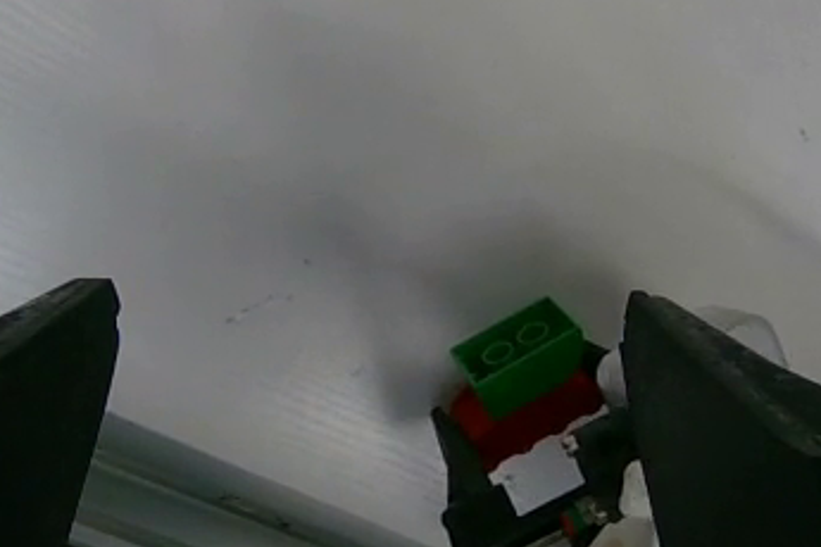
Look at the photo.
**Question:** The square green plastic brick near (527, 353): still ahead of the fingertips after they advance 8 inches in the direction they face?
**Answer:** no

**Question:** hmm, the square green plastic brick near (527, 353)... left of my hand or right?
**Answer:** From what I can see, right.

